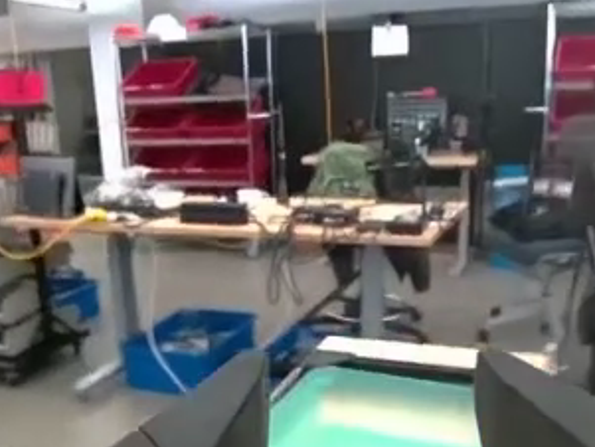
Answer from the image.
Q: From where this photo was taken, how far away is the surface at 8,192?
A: Approximately 2.841 m.
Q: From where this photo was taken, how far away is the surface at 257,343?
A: Approximately 3.118 m.
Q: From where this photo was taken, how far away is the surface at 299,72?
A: Approximately 4.902 m.
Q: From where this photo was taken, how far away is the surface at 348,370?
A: Approximately 0.793 m.
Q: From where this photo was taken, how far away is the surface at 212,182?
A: Approximately 4.973 m.
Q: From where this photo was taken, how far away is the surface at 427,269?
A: Approximately 3.319 m.
